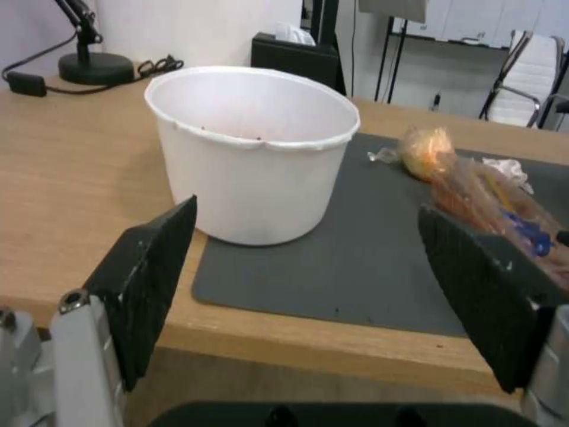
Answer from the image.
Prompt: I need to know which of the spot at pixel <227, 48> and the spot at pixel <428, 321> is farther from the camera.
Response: My answer is the spot at pixel <227, 48>.

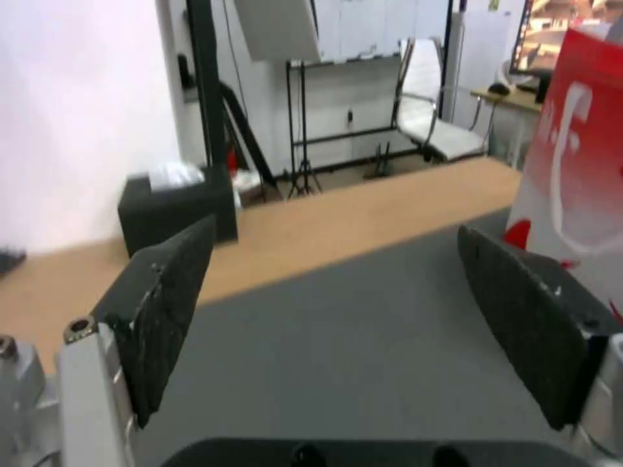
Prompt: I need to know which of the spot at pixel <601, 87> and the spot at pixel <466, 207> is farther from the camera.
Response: My answer is the spot at pixel <466, 207>.

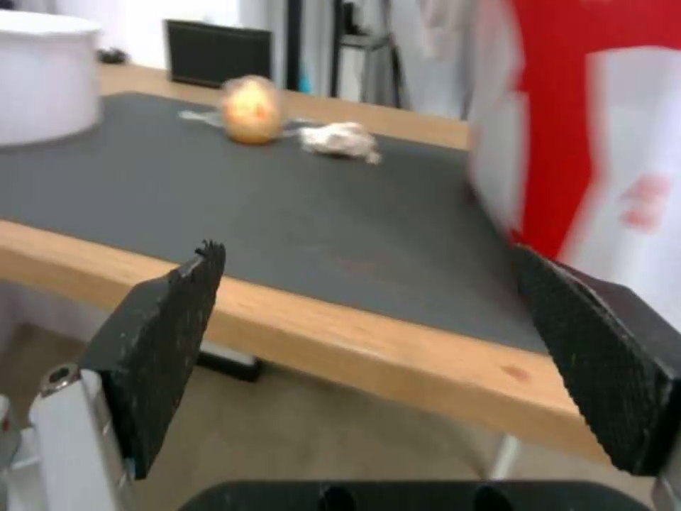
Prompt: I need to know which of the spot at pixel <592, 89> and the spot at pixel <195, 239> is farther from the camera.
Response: My answer is the spot at pixel <195, 239>.

